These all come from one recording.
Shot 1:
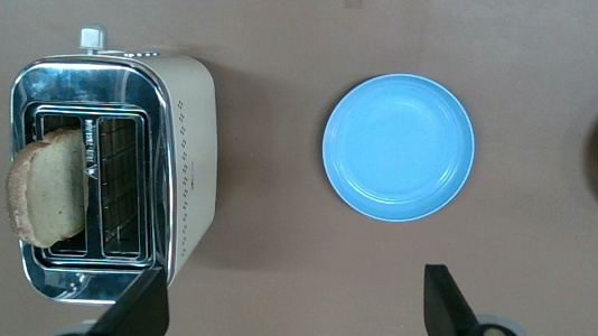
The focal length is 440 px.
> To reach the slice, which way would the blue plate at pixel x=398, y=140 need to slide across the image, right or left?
left
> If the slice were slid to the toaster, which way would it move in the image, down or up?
up
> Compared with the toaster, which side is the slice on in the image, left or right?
left
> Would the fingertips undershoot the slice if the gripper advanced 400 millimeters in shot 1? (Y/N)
N
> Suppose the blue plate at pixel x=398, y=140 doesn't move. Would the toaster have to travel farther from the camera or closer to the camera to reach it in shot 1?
farther
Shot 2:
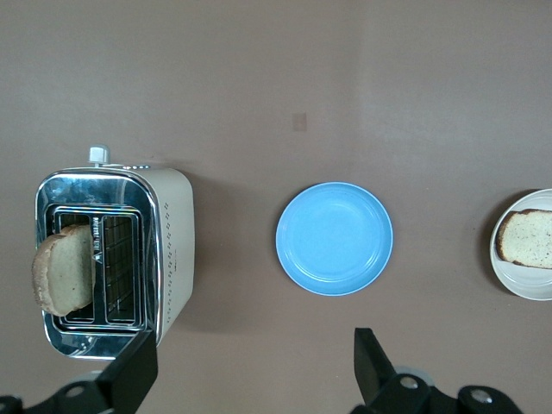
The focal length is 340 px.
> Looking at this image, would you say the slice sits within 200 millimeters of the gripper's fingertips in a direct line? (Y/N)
N
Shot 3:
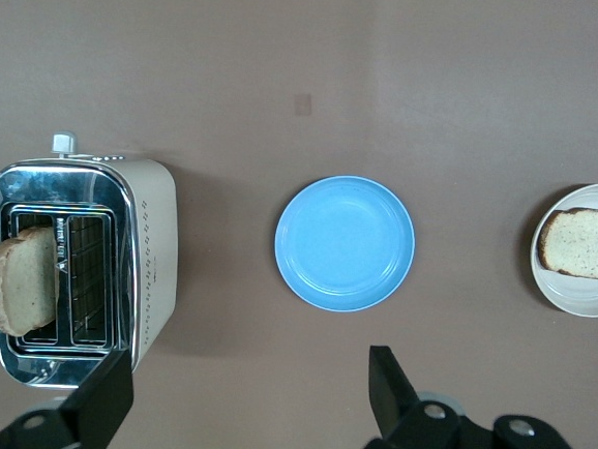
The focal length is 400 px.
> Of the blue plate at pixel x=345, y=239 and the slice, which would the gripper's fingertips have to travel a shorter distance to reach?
the slice
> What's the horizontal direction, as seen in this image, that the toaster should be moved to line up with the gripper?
right
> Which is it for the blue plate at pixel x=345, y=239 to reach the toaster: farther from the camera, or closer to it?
closer
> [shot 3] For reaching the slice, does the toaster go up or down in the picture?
down
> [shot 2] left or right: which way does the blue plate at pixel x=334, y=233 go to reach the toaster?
left
